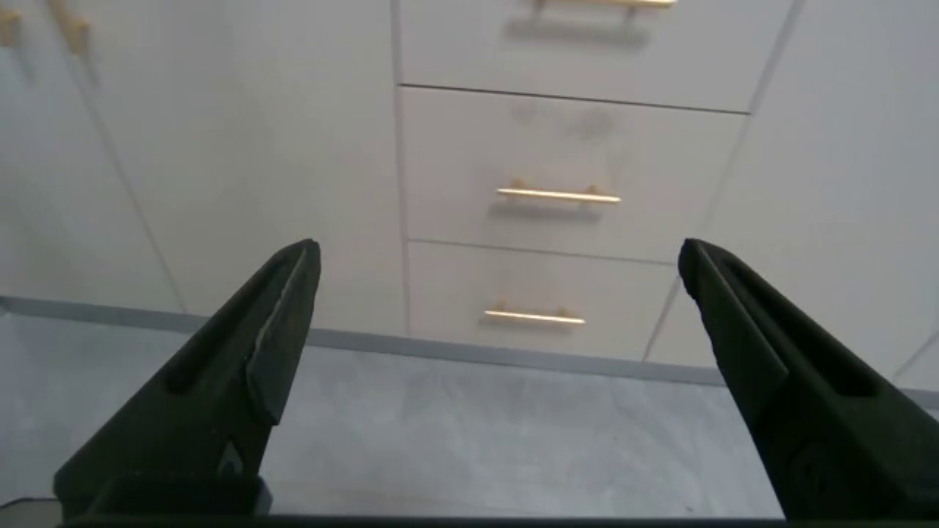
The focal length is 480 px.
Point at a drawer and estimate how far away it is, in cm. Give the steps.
Pixel: (484, 138)
Endpoints: (405, 162), (713, 189)
Size in pixels = sqrt((713 - 405)^2 + (189 - 162)^2) = 309 px
Physical size: about 39.1 cm
Distance from the camera = focal length * physical size / size in pixels = 480 * 39.1 / 309 = 60.7 cm
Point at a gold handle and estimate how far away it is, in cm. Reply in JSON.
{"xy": [74, 27], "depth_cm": 52.6}
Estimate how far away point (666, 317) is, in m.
0.747
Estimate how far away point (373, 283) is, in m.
0.737
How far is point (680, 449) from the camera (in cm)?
78.0
